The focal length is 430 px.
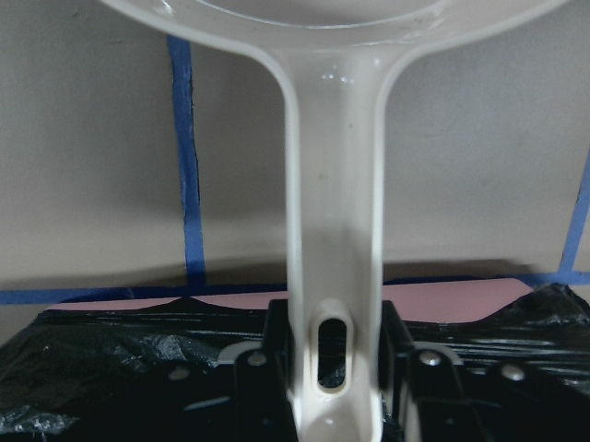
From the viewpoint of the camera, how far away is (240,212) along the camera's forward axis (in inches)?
9.82

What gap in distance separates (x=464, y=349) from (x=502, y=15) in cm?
15.3

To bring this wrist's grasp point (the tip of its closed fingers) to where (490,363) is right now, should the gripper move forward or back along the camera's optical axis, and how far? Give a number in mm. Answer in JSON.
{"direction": "forward", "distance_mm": 45}

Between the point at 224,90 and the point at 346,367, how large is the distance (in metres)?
0.152

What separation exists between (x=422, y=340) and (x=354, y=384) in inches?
3.13

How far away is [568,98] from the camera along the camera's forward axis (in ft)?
0.801

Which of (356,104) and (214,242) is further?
(214,242)

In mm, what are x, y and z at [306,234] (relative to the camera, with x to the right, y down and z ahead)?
(1, 5, 143)

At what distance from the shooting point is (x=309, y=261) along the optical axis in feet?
0.474

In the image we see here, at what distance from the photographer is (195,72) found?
0.724 ft

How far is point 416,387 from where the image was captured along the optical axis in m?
0.096

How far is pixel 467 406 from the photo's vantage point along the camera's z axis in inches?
3.24

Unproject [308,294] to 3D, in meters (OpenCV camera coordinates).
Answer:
(0.002, 0.025, 0.146)

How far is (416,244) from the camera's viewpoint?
26.8cm

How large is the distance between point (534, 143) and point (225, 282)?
201mm

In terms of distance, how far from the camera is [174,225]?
0.816 ft

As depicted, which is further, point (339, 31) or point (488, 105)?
point (488, 105)

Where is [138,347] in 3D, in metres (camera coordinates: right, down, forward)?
(-0.078, 0.061, 0.204)

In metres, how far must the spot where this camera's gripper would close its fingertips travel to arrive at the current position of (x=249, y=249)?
0.110

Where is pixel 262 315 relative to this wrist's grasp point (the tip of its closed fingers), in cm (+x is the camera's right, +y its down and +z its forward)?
(-3.3, 1.3, 7.4)

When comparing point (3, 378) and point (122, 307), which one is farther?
point (122, 307)

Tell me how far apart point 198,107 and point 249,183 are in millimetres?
49

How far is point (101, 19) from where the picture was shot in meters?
0.208

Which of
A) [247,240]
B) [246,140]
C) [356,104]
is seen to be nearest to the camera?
[356,104]

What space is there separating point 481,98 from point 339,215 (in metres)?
0.146

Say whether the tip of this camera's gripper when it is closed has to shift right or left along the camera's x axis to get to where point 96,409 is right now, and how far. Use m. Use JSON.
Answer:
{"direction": "left", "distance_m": 0.055}

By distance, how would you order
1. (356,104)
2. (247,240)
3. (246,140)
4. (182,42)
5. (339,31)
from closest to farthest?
(356,104) < (339,31) < (182,42) < (246,140) < (247,240)
